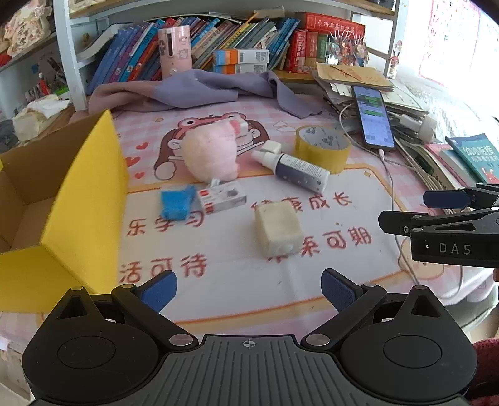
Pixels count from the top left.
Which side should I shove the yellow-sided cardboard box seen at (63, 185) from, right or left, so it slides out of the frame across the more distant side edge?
Left
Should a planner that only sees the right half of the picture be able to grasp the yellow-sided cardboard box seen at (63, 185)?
No
